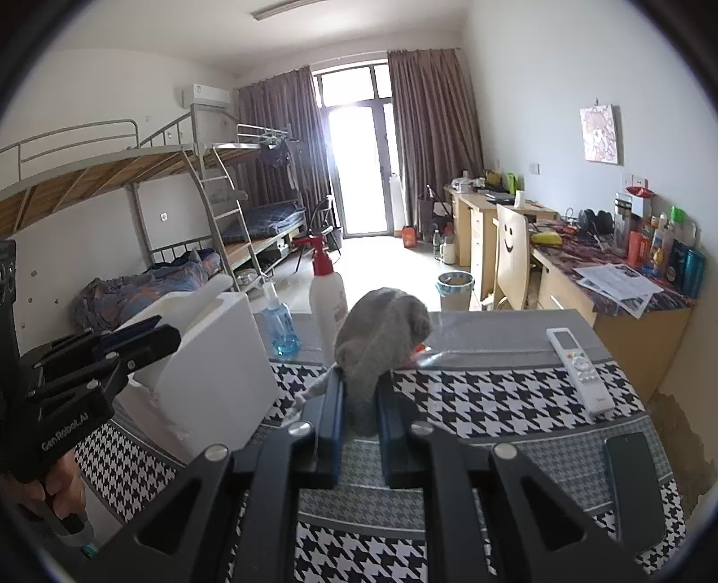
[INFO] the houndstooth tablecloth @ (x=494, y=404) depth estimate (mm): 308
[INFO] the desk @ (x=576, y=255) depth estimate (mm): 711
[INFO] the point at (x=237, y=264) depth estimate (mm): 2248
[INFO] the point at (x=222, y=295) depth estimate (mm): 314
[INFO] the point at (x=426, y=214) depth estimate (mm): 3115
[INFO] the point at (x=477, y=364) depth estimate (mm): 380
